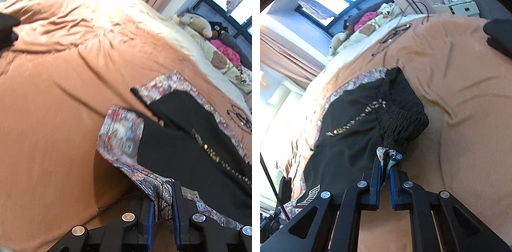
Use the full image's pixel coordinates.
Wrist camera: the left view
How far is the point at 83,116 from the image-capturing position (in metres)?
0.28

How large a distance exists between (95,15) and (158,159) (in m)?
0.65

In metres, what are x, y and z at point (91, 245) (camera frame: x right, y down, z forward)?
(-0.020, 0.054, 0.060)

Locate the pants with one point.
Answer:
(186,132)

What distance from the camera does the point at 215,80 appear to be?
3.102 feet

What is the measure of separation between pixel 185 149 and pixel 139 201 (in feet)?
0.79

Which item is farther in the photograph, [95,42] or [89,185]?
[95,42]

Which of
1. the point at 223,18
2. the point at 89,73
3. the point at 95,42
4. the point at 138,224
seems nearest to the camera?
the point at 138,224

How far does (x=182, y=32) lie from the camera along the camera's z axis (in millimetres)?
1072

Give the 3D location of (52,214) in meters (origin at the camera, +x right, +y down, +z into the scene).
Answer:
(-0.093, 0.099, 0.159)

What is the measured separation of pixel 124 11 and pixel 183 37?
18.61 inches

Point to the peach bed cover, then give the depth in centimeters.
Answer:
(28, 123), 21.7 centimeters

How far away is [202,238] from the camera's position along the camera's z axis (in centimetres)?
5.5

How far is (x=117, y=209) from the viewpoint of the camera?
0.20m

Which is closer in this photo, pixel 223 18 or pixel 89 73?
pixel 89 73

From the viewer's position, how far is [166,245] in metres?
0.18

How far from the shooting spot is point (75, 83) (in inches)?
12.67

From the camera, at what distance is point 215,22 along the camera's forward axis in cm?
153.1

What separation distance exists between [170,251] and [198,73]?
84.5 cm
